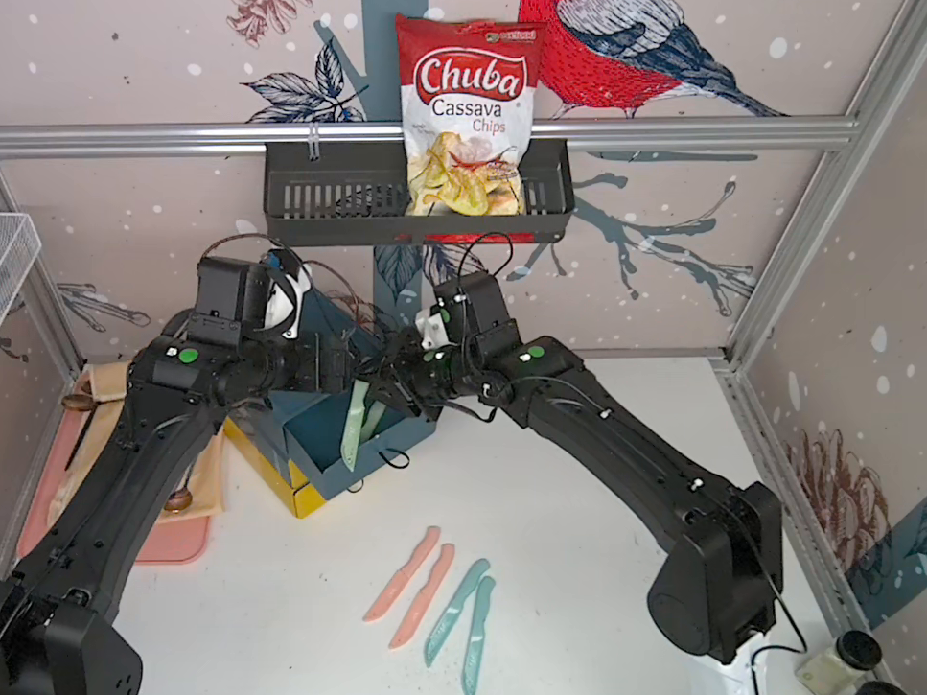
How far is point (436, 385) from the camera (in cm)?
75.9
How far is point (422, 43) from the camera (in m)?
0.837
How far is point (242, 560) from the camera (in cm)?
97.9
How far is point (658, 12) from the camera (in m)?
0.866
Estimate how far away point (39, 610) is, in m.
0.475
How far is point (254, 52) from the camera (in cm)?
89.2
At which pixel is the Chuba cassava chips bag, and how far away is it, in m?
(468, 86), 0.833 m
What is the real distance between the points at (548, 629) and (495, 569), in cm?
10.7
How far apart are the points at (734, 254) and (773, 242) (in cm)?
5.7
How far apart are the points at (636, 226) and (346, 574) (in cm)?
71.1
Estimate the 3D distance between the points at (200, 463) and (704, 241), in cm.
88.2
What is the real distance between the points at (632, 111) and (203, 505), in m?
0.824
